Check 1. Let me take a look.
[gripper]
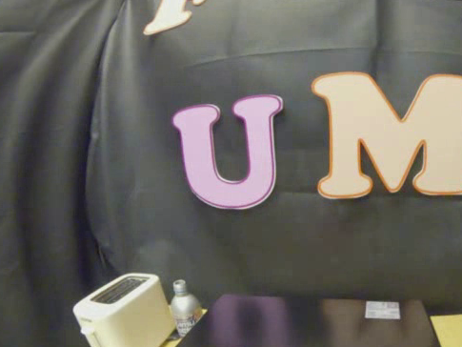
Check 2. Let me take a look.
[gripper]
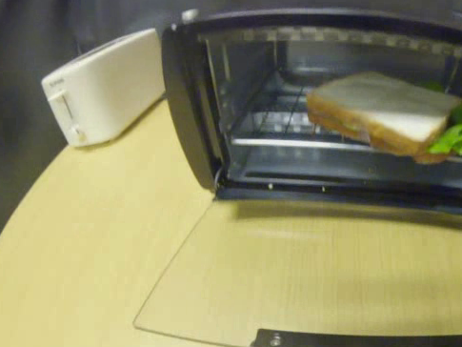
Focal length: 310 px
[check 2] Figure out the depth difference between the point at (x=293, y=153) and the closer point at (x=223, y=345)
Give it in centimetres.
The point at (x=293, y=153) is 9.6 cm farther back.
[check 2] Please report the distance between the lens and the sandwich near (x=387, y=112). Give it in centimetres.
It's 20.3 cm away.
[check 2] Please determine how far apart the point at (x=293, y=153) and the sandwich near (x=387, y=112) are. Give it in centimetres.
Roughly 10.0 cm in a straight line.
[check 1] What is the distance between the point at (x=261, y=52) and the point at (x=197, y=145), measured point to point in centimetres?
Best guess: 30.0 cm.
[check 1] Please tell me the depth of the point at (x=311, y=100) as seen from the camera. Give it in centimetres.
I'd estimate 66.5 cm.
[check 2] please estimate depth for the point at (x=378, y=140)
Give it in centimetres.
20.2 cm from the camera.
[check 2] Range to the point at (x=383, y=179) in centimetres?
I'd say 24.7 cm.
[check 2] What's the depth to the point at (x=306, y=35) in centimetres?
Roughly 17.7 cm.
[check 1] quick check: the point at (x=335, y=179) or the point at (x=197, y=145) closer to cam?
the point at (x=335, y=179)
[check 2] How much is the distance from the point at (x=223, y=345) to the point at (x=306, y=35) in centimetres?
The distance is about 23.9 cm.
